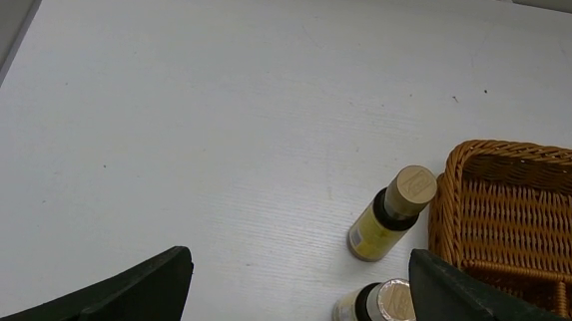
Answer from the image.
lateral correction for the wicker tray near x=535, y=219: right
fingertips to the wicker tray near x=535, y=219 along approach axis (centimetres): 18
